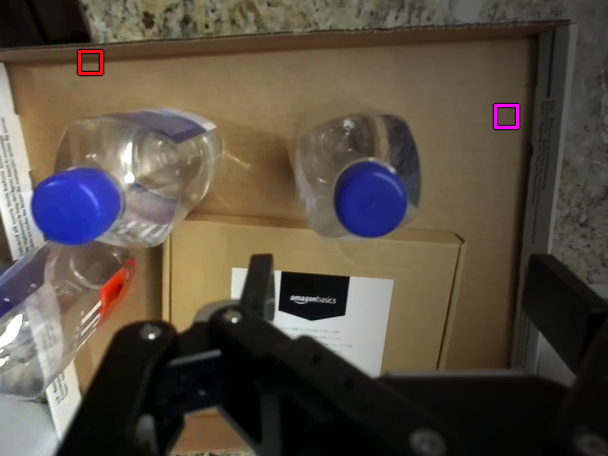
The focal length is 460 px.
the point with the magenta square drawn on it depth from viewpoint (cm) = 35.6
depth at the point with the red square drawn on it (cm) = 34.7
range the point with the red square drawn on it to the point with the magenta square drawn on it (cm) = 31.6
